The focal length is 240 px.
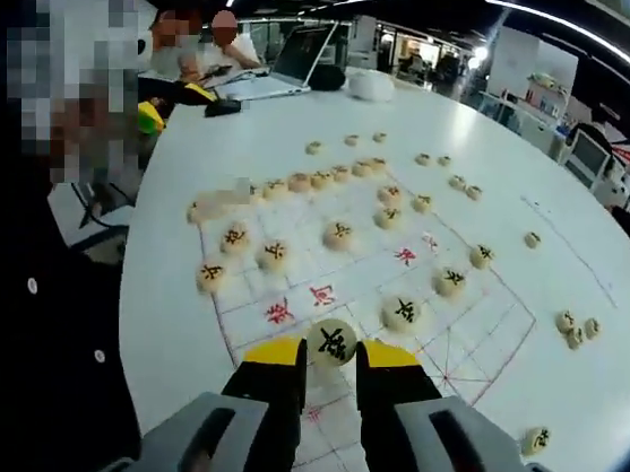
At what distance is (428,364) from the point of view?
0.137 m

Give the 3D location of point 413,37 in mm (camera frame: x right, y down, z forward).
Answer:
(2048, -4300, 3494)

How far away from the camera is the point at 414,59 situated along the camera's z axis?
3.820 m

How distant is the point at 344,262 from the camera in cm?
20.2

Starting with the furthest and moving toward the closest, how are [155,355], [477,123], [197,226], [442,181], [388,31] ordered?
[388,31] > [477,123] > [442,181] > [197,226] > [155,355]

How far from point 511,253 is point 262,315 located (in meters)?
0.272

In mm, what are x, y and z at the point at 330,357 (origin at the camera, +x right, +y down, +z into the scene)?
(7, 62, 110)

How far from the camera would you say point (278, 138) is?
1.239 feet

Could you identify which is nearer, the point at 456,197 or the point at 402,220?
the point at 402,220

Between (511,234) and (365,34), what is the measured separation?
19.228ft

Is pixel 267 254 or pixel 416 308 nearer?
pixel 416 308

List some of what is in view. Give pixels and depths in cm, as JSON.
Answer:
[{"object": "chessboard", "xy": [462, 335], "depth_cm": 14.9}]

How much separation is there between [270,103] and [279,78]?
1.011 feet

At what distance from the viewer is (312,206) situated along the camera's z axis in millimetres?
253

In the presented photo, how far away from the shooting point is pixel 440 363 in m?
0.137

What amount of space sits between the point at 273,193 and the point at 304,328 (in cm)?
15.2

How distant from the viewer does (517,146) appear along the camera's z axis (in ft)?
1.671

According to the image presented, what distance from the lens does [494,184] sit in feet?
1.030
